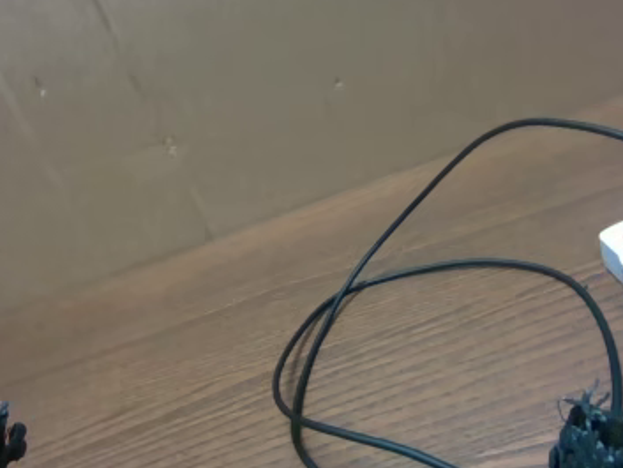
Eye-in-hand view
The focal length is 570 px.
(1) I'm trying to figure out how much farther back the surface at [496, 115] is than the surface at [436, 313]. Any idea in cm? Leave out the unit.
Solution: 19.0
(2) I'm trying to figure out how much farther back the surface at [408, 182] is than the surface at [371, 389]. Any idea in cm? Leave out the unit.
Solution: 23.6
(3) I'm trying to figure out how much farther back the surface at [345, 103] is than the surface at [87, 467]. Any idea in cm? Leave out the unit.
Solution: 17.7
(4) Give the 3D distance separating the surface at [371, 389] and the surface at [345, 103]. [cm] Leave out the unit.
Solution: 32.4
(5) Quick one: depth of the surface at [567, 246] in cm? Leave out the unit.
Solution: 41.3
